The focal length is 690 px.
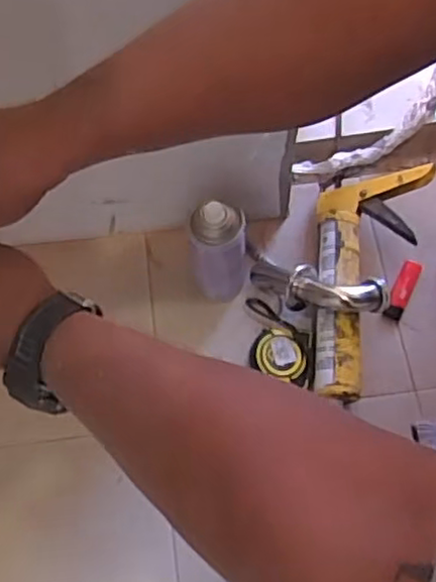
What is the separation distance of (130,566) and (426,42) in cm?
64.9

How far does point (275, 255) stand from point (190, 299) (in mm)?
129

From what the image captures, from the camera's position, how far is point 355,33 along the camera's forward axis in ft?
1.19

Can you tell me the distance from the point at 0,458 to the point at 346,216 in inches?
20.01

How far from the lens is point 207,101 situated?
0.39 meters

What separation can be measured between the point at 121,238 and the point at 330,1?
0.60 meters

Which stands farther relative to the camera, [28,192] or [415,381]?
[415,381]

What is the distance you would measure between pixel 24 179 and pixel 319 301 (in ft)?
1.59

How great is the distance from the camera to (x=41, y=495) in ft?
2.66

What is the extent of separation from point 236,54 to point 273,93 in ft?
0.10

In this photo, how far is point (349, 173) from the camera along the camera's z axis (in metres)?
0.93

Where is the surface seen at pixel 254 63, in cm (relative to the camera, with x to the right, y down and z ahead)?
(2.0, -12.6, 37.4)

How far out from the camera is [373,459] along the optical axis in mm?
293

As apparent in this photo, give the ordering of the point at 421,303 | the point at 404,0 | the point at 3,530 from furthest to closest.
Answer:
the point at 421,303, the point at 3,530, the point at 404,0

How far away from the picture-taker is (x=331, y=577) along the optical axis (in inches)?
10.47

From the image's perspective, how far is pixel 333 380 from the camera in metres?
0.80

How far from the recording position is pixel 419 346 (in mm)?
879

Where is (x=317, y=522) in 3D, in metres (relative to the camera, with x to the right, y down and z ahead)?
(0.039, 0.091, 0.279)

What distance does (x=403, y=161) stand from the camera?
3.183 feet

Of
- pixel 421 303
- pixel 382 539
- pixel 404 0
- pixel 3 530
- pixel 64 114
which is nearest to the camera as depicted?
pixel 382 539

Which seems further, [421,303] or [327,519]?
[421,303]

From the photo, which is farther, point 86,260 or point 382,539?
point 86,260

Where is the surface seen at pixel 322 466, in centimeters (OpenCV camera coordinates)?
(4.4, 7.3, 29.3)
